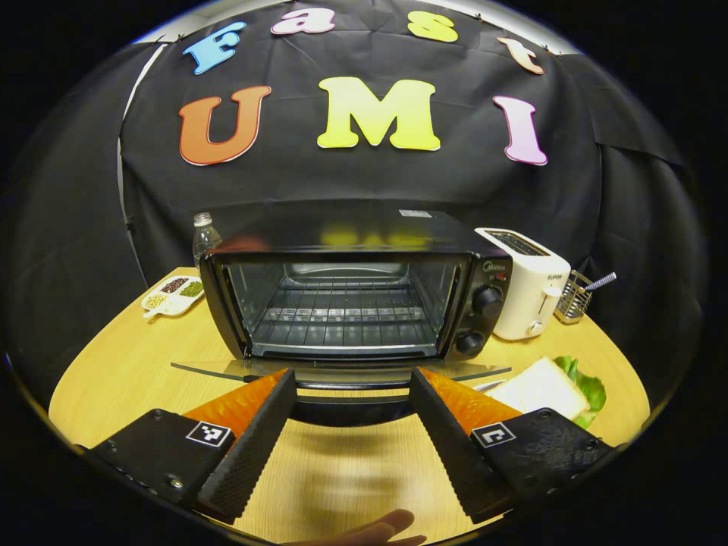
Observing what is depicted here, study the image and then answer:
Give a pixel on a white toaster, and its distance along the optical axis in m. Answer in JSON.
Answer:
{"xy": [525, 283], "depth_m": 0.281}

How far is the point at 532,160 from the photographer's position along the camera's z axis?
53.8cm

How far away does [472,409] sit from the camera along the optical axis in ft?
0.28

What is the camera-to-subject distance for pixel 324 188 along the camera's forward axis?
22.82 inches

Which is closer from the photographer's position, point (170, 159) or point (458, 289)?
point (458, 289)

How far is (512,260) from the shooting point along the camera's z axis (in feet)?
0.70

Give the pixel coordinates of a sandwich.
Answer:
(542, 387)

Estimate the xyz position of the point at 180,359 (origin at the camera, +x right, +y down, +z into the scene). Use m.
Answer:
(-0.287, 0.153, 0.276)

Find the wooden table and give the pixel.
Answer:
(125, 365)

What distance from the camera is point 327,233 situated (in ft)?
0.83

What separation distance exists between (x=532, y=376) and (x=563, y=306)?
0.28 metres

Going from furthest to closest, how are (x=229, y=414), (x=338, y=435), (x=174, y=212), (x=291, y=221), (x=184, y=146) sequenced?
(x=174, y=212) → (x=184, y=146) → (x=291, y=221) → (x=338, y=435) → (x=229, y=414)

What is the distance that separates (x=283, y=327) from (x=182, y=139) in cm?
70.6

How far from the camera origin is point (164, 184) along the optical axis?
50.4cm

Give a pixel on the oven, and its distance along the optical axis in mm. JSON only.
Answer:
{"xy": [360, 299], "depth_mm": 388}

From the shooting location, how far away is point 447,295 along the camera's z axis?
10.00 inches

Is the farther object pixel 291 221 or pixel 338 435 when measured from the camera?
pixel 291 221

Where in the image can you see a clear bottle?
(205, 239)

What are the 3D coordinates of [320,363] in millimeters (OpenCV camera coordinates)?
(-54, 128, 278)

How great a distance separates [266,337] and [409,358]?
189mm

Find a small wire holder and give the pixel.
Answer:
(577, 297)

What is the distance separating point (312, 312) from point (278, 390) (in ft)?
0.81

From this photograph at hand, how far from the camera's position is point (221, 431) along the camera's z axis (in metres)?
0.06
